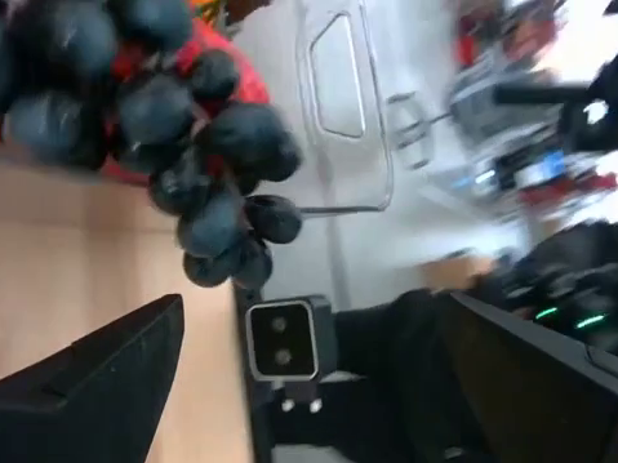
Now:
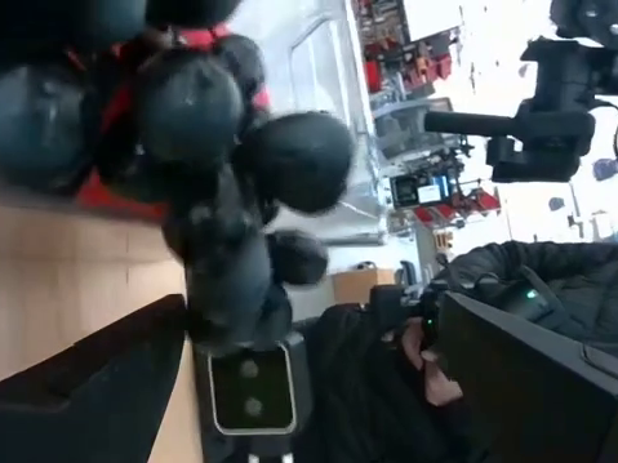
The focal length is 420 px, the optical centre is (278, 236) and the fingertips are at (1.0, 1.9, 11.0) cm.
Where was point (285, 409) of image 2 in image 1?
[309, 359]
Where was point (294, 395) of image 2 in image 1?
[316, 348]
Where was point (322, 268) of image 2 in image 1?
[298, 229]
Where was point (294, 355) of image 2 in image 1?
[317, 315]
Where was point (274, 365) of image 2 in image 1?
[299, 321]
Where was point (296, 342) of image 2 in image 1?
[320, 305]
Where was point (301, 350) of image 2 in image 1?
[324, 311]
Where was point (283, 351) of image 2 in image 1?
[305, 309]
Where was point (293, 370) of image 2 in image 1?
[315, 327]
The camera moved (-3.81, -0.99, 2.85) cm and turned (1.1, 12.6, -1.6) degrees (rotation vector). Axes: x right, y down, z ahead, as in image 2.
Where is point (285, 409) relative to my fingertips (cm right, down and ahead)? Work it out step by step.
Same point in image 1: (309, 359)
Lens distortion: small
With the camera's turn undone = (309, 359) rotated by (-1.1, -12.6, 1.6) degrees = (212, 369)
Parallax in x = 212 - 285 = -73 px
Pixels from centre = 212 - 278 = -66 px
Depth = (focal length * move right - pixels from centre * move ahead) / parallax = (420 * (-3.81) - (-66) * 2.85) / (-73) = (-1600.2 - (-188.1)) / (-73) = -1412.1 / (-73) = 19.3 cm
Right of the camera = (x - centre x) * depth / focal length = (285 - 278) * 19.3 / 420 = 0.3 cm
Down from the camera = (y - centre y) * depth / focal length = (409 - 236) * 19.3 / 420 = 7.9 cm
From the fingertips = (right, down, depth) - fingertips = (0.3, 7.9, 19.3) - (1.0, 1.9, 11.0) = (-0.7, 6.0, 8.3) cm
Would the fingertips close on that exact spot? no
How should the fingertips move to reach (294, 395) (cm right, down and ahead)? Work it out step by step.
Same point in image 1: (316, 348)
Lens distortion: small
With the camera's turn undone = (316, 348) rotated by (-1.1, -12.6, 1.6) degrees = (220, 357)
Parallax in x = 220 - 294 = -74 px
Pixels from centre = 220 - 278 = -58 px
Depth = (focal length * move right - pixels from centre * move ahead) / parallax = (420 * (-3.81) - (-58) * 2.85) / (-74) = (-1600.2 - (-165.3)) / (-74) = -1434.9 / (-74) = 19.4 cm
Right of the camera = (x - centre x) * depth / focal length = (294 - 278) * 19.4 / 420 = 0.7 cm
Down from the camera = (y - centre y) * depth / focal length = (395 - 236) * 19.4 / 420 = 7.3 cm
From the fingertips = (right, down, depth) - fingertips = (0.7, 7.3, 19.4) - (1.0, 1.9, 11.0) = (-0.3, 5.4, 8.4) cm
Would the fingertips close on that exact spot? no
